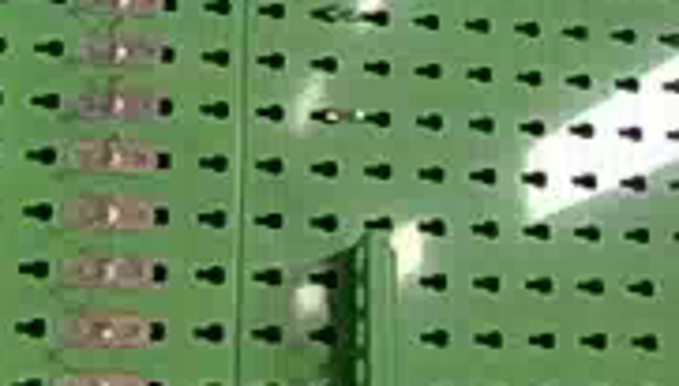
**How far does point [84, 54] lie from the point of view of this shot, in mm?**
The distance between the lens and point [84, 54] is 713 millimeters.

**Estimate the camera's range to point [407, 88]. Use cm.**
In this image, the depth of point [407, 88] is roughly 77.6 centimeters.

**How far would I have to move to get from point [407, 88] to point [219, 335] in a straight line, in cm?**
The distance of point [407, 88] from point [219, 335] is about 28.8 centimeters.

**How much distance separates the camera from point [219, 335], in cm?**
The z-distance from the camera to point [219, 335] is 70.1 centimeters.

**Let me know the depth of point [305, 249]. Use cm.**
Measured from the camera, point [305, 249] is 71.8 centimeters away.

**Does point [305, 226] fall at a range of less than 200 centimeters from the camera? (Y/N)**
Y.

